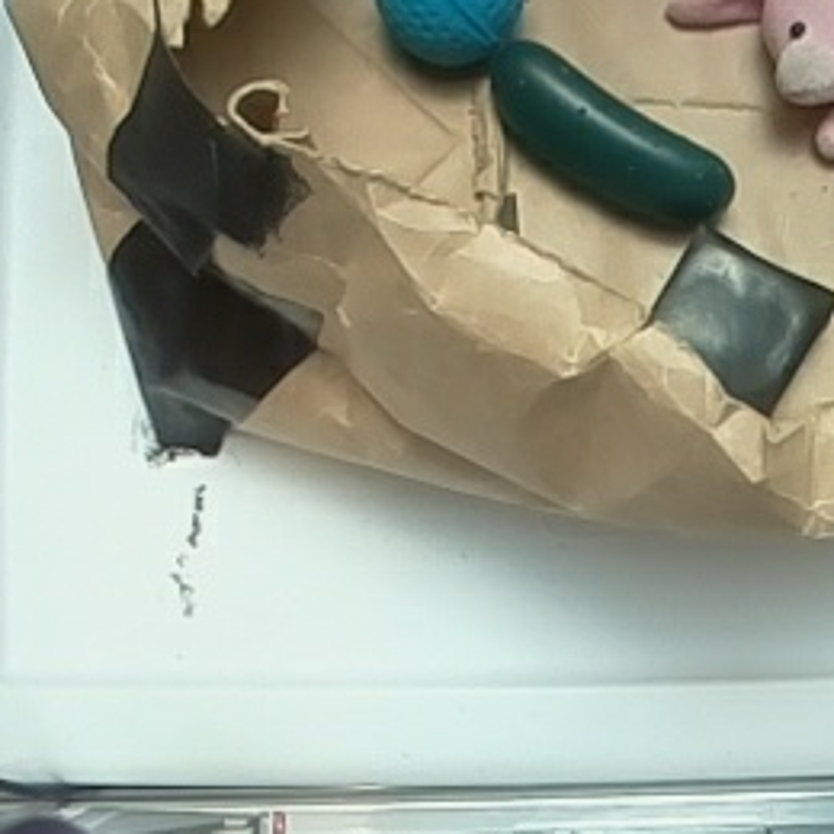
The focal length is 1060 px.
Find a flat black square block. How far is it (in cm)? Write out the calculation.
Location: (745, 312)
Edge pixels: (671, 280), (804, 357)
Span in the image = sqrt((804 - 671)^2 + (357 - 280)^2) = 154 px
Actual span: about 4.0 cm
Distance from the camera = focal length * actual span / span in the image = 1060 * 4.0 / 154 = 27.5 cm
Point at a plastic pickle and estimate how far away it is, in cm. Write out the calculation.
Location: (611, 133)
Edge pixels: (488, 72), (717, 219)
Span in the image = sqrt((717 - 488)^2 + (219 - 72)^2) = 272 px
Actual span: about 7.3 cm
Distance from the camera = focal length * actual span / span in the image = 1060 * 7.3 / 272 = 28.4 cm
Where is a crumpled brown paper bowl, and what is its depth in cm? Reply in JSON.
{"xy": [585, 396], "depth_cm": 18.2}
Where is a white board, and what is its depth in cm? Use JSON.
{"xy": [585, 623], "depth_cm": 28.9}
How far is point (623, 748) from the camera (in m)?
0.29
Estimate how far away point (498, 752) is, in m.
0.29
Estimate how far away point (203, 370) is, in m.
0.25
